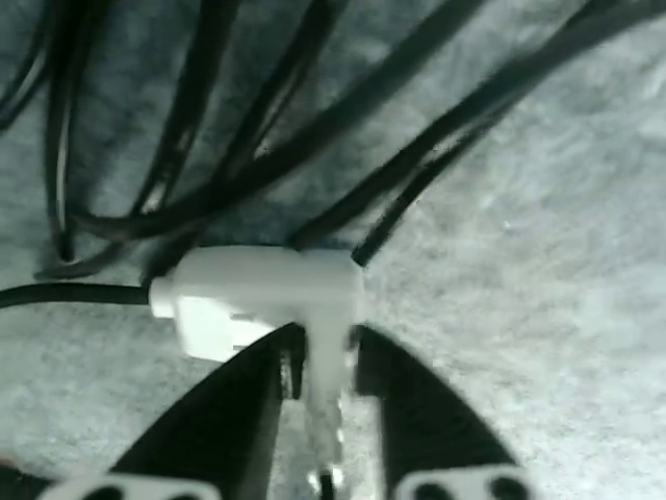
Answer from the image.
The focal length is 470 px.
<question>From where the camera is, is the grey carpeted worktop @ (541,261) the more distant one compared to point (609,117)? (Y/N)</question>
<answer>Y</answer>
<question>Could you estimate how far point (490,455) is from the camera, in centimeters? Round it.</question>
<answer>8 centimeters</answer>
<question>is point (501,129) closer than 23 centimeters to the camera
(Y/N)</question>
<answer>Y</answer>
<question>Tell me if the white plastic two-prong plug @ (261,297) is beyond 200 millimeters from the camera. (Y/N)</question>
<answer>N</answer>
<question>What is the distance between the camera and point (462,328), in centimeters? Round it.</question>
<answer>14 centimeters</answer>
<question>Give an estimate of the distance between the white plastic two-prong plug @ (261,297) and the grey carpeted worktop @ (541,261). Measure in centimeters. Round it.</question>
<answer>7 centimeters</answer>
